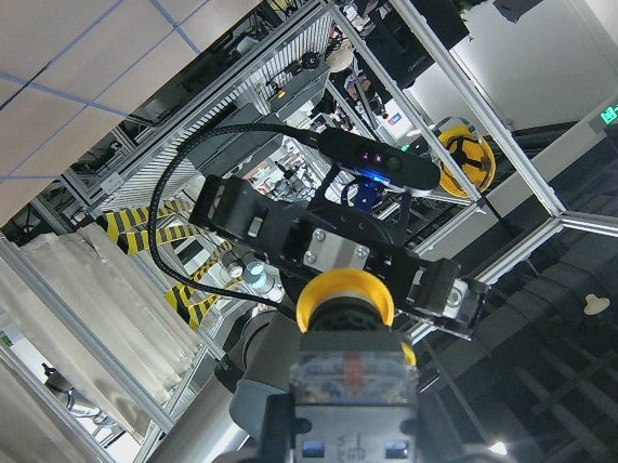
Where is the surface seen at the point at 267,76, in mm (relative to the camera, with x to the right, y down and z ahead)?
(-171, -645, 2099)

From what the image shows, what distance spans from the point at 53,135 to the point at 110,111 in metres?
0.160

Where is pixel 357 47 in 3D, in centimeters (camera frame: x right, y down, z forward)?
(17.9, -67.9, 186.2)

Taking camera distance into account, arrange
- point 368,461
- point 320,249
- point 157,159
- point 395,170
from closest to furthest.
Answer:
point 368,461 → point 320,249 → point 395,170 → point 157,159

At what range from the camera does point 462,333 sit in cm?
25.0

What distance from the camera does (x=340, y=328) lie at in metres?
0.169

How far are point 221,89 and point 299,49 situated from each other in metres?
0.458

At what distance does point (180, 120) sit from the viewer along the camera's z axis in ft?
5.992

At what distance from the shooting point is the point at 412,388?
136 millimetres

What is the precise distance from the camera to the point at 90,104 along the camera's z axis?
1.058 metres

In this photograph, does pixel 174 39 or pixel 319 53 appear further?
pixel 319 53

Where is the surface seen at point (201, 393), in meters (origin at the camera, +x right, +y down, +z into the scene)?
(-0.123, 0.186, 0.573)

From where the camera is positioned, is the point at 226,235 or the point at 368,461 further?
the point at 226,235

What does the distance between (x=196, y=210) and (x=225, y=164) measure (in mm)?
1863

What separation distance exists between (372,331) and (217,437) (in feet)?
1.445

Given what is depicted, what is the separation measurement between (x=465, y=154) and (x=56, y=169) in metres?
1.471

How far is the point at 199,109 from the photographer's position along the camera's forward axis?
1.827 metres

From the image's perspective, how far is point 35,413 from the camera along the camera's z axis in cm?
209.3

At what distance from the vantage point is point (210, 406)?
1.802 feet

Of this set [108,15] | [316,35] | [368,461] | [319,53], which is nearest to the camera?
[368,461]

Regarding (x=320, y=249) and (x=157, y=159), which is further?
(x=157, y=159)

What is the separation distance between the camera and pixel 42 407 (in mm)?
2133

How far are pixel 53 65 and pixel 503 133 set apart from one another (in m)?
0.989
